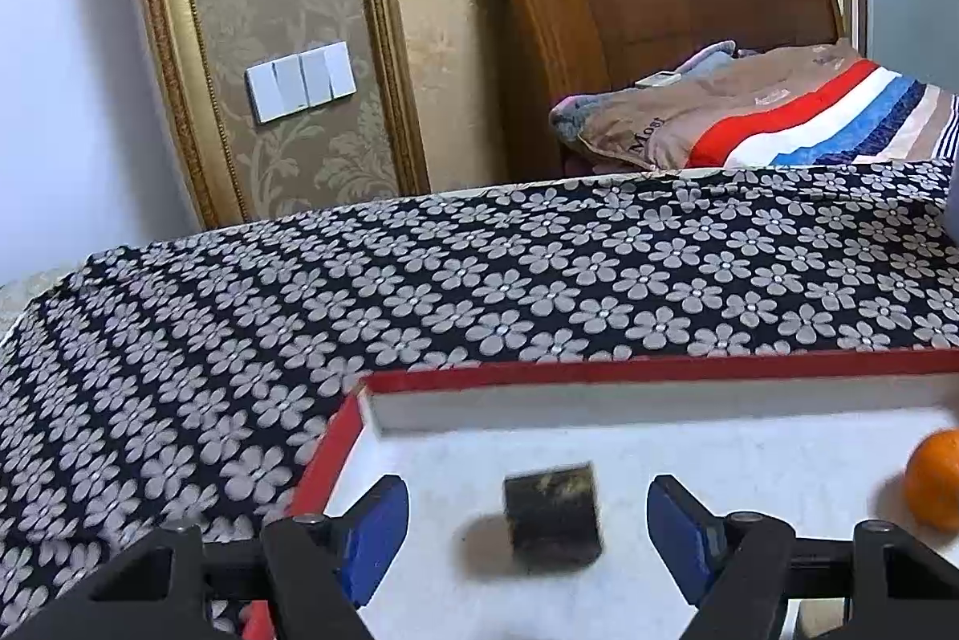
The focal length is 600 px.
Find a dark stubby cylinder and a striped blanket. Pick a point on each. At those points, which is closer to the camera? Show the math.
Dark stubby cylinder: pixel (553, 516), depth ≈ 20.7 cm
Striped blanket: pixel (760, 119), depth ≈ 101.3 cm
Depths: 20.7 < 101.3
Closer to the camera: dark stubby cylinder
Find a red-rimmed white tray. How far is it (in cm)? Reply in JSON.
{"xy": [696, 368], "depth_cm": 26.0}
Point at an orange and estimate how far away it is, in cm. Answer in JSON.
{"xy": [944, 476], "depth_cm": 19.3}
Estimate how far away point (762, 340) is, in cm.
33.0
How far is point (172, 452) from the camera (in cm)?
29.5
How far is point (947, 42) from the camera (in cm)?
234.8
